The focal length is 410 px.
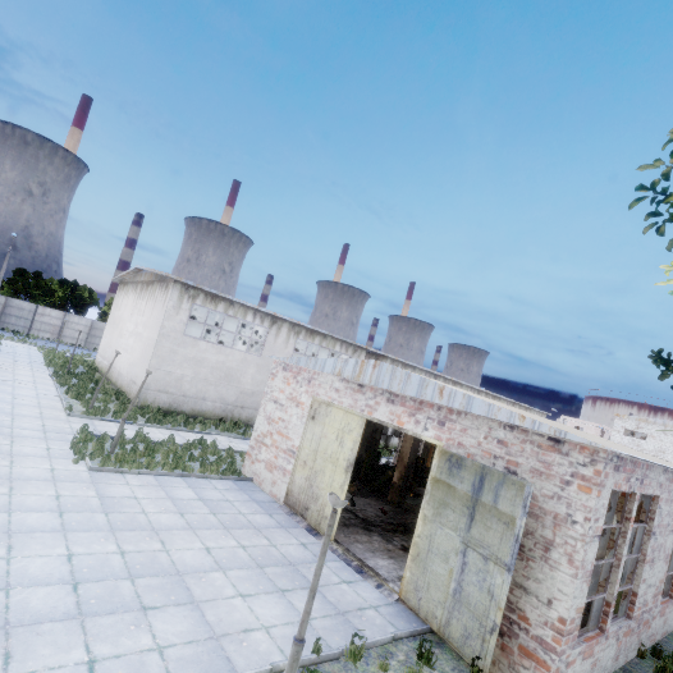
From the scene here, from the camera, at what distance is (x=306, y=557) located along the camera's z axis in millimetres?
10971

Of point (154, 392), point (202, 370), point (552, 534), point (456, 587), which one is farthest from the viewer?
point (202, 370)

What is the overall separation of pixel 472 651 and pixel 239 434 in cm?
1872

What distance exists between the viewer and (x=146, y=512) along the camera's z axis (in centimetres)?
1087

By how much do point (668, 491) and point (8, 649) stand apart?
14.5 meters

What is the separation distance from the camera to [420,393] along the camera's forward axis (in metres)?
11.1

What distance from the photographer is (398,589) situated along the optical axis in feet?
34.3

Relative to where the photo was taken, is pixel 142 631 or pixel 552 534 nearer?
pixel 142 631

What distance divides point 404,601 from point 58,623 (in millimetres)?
7321

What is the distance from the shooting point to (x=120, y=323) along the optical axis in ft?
105

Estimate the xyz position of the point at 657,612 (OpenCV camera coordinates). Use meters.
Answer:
(9.09, 7.89, 11.66)

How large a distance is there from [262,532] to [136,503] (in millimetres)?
3679

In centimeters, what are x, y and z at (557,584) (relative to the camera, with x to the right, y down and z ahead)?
(418, 474, 776)

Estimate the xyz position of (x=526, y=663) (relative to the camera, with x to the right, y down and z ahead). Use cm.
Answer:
(362, 629, 774)

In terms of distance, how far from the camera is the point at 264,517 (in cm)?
1288

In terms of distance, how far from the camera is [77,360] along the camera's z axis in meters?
33.4

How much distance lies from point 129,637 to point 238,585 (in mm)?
2701

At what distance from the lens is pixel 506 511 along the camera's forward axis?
8379 mm

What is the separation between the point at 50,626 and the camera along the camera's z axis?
6.10 m

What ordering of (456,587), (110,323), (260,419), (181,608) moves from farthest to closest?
(110,323) → (260,419) → (456,587) → (181,608)

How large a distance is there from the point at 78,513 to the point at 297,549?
5704 mm

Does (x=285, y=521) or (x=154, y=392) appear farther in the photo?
(x=154, y=392)

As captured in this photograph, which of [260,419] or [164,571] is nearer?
[164,571]
